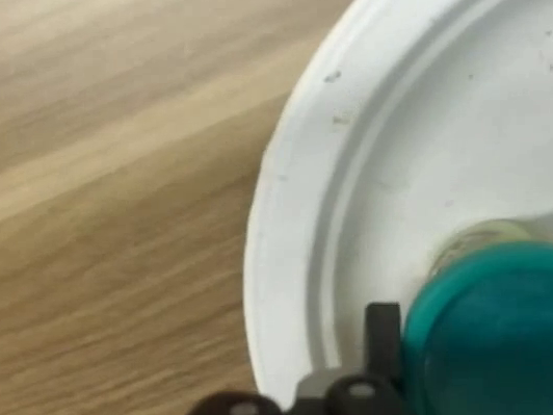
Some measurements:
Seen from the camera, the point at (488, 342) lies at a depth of 0.14m.
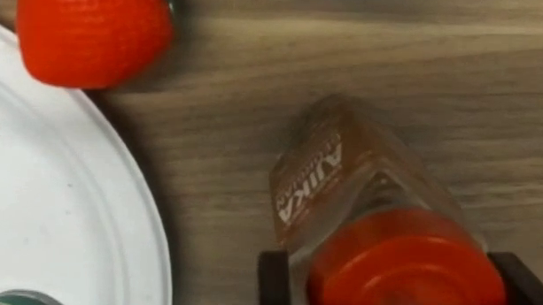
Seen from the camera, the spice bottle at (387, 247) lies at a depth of 0.14m.
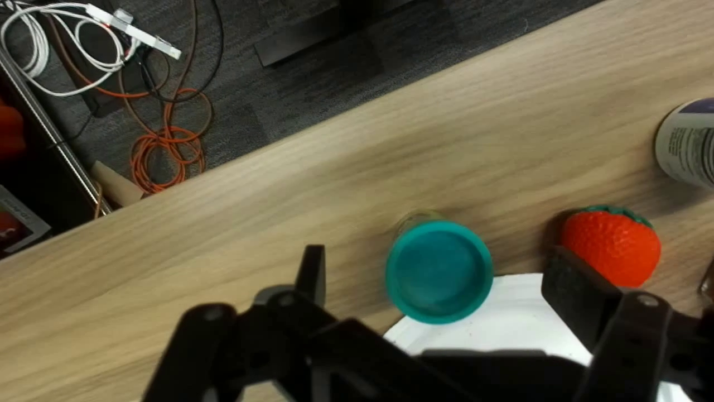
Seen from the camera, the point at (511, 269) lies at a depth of 0.25m.
